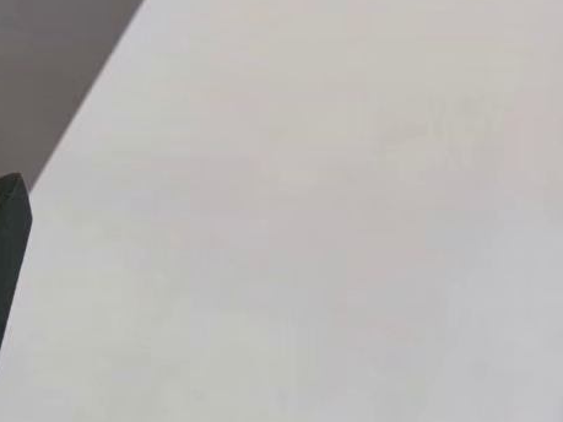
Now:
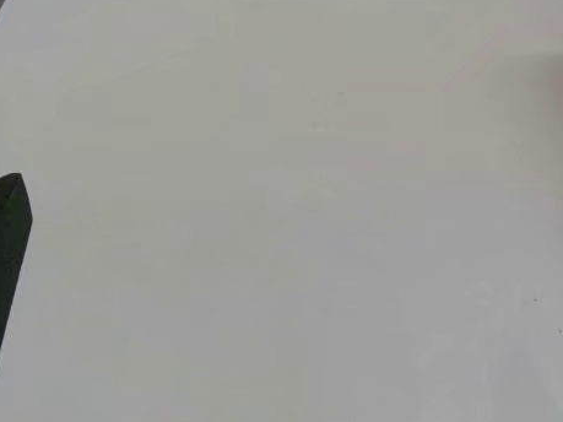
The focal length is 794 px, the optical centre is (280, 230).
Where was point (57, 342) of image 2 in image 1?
[181, 304]
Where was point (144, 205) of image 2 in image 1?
[270, 187]
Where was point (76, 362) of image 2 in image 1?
[197, 325]
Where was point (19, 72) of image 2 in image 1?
[164, 49]
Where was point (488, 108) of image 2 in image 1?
out of view
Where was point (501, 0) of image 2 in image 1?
out of view
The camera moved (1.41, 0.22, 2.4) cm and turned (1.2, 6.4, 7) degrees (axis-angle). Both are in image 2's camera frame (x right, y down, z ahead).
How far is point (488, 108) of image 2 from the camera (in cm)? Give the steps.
Same point in image 1: out of view, so can't triangulate
Depth ≈ 45.9 cm
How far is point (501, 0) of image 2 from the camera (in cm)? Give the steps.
Same point in image 1: out of view, so can't triangulate
Depth ≈ 54.5 cm
